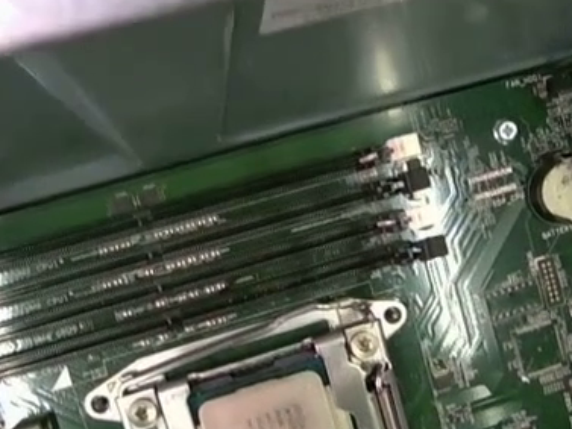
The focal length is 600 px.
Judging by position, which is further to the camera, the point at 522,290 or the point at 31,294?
the point at 522,290

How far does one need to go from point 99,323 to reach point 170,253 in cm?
3.0

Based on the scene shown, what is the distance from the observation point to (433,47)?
0.128 meters

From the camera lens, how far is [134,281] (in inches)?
7.06

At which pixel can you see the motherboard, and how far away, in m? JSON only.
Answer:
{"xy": [522, 338], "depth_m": 0.197}

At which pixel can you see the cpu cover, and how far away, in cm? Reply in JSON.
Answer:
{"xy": [378, 405], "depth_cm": 18.4}

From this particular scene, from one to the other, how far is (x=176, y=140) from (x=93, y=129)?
0.104 ft

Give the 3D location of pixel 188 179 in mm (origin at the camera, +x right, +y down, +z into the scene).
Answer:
(-29, -10, 183)

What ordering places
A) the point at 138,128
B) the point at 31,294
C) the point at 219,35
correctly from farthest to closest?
1. the point at 31,294
2. the point at 138,128
3. the point at 219,35

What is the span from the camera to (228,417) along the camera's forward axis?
175 mm

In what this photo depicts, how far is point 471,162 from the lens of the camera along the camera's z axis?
19.6 centimetres

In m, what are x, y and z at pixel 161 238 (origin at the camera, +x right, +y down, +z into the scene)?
(-0.037, 0.007, 0.180)

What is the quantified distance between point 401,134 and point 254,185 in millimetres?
50

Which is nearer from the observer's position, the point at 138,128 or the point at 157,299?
the point at 138,128

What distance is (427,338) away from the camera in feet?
0.631

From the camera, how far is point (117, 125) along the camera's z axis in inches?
4.70

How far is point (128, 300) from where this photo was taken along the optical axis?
0.179m

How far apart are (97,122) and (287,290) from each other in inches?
3.53

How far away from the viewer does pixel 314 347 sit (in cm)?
18.1
